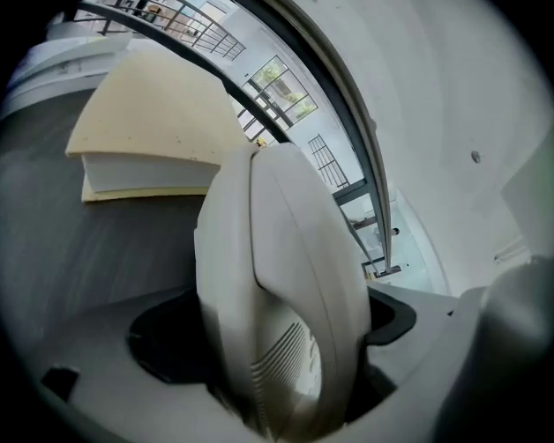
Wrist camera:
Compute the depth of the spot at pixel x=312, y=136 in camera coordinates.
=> About 6117 mm from the camera.
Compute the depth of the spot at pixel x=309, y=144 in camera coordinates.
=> About 6249 mm from the camera.
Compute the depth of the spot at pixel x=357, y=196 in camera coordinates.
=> About 518 mm from the camera.
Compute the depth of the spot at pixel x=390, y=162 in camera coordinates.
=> About 3269 mm from the camera.
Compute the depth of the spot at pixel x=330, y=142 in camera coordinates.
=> About 5417 mm from the camera.
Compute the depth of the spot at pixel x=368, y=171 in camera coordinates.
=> About 395 mm from the camera.
